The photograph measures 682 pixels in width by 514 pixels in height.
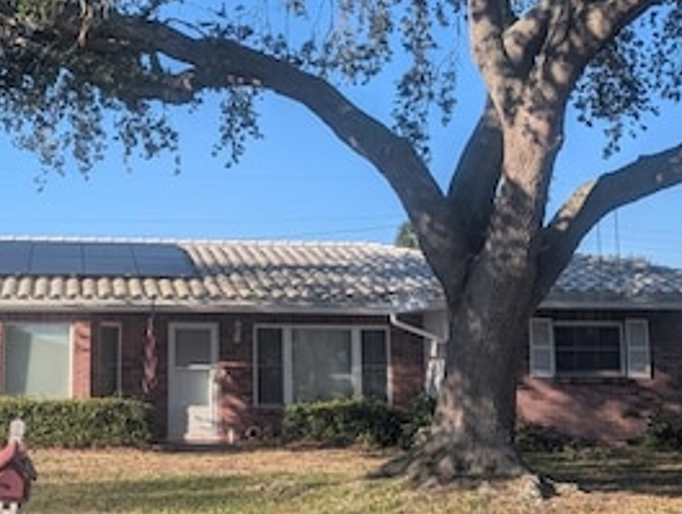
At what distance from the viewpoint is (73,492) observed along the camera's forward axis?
571 inches

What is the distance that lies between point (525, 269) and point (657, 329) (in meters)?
11.6

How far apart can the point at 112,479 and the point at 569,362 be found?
1060 centimetres

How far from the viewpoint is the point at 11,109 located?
14.5 meters

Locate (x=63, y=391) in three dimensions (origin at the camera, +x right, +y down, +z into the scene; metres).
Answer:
(-4.85, 2.35, 23.20)

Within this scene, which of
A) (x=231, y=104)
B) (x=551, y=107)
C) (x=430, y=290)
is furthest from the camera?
(x=430, y=290)

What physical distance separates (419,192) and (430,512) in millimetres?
3520

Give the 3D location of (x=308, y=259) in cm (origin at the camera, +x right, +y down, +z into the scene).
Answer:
(-68, 5, 2793)

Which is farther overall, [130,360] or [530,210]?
[130,360]

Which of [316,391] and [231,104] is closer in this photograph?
[231,104]

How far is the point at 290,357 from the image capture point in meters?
24.1

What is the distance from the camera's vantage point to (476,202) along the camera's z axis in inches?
587

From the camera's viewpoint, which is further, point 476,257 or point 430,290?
point 430,290

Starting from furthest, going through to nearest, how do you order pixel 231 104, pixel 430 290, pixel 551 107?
pixel 430 290
pixel 231 104
pixel 551 107

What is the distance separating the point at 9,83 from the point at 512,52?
531 centimetres

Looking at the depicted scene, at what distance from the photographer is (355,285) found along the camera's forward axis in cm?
2465

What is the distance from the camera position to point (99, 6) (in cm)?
992

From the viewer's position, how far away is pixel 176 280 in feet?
80.2

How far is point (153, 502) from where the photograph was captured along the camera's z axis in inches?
534

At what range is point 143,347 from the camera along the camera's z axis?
77.0ft

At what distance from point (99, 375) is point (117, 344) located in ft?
2.05

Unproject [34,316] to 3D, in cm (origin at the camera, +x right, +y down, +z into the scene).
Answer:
(-537, 105, 2324)

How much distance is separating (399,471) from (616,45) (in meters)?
5.72
